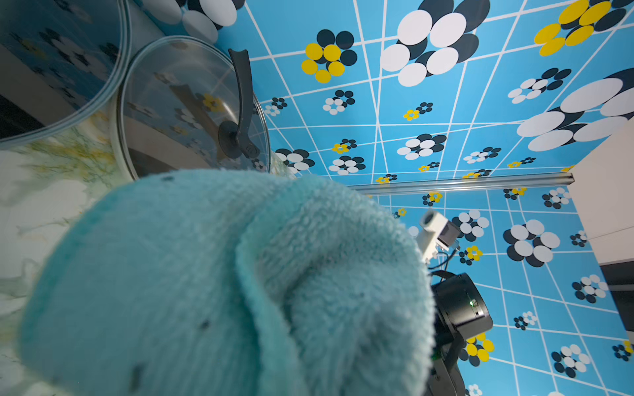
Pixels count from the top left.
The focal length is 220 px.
<question>How long would a straight line from the spot at (306, 64) to the spot at (142, 166) be (meters)?</question>
<answer>0.324</answer>
<question>At what distance from the camera does the spot at (549, 60) appear (meters)?</question>
<answer>0.405</answer>
<question>How far into the scene is the spot at (306, 64), counting from the camera (meters)?</question>
<answer>0.443</answer>
